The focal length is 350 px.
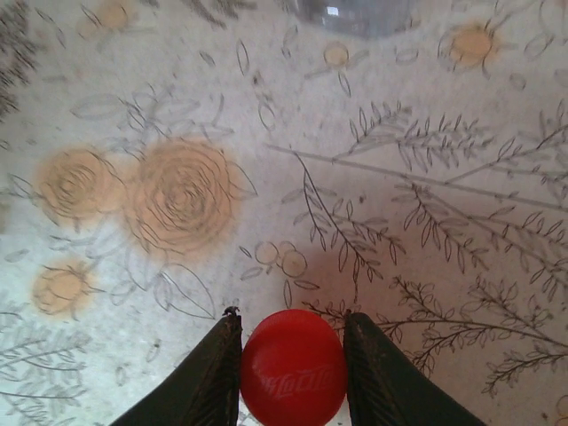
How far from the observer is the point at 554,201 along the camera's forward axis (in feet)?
0.385

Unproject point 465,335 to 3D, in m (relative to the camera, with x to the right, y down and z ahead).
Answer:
(0.061, 0.040, 0.116)

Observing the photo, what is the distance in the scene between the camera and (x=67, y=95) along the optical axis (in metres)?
0.133

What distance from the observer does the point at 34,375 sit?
4.91 inches

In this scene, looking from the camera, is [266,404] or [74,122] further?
[74,122]

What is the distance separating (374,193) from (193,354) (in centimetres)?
8.1

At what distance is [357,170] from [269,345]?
67 mm

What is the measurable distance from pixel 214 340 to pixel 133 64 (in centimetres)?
11.1

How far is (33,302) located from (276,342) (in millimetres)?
99

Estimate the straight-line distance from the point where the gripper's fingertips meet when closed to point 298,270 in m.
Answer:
0.029

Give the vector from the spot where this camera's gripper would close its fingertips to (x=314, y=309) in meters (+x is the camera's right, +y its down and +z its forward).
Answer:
(0.008, 0.000, 0.024)

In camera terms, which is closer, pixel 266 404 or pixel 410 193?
pixel 266 404

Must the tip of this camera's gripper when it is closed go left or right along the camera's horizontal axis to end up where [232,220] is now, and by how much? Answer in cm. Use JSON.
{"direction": "left", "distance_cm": 2.1}

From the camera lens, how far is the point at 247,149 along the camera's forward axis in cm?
12.6

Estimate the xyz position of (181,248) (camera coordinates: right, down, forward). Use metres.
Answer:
(-0.038, 0.012, 0.125)

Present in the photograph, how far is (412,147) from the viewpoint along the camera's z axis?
12.2cm

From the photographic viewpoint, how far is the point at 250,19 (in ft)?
0.427

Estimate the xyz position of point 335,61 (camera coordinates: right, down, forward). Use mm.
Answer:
(18, -57, 127)

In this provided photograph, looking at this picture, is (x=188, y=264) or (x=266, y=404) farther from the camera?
(x=188, y=264)

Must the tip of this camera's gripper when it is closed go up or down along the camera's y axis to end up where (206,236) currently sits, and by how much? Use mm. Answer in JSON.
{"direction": "up", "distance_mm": 25}

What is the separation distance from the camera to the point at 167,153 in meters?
0.128

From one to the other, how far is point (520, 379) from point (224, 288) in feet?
0.343

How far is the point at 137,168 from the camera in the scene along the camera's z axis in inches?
5.06

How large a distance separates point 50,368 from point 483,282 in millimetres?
157

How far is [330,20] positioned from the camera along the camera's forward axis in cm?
12.8
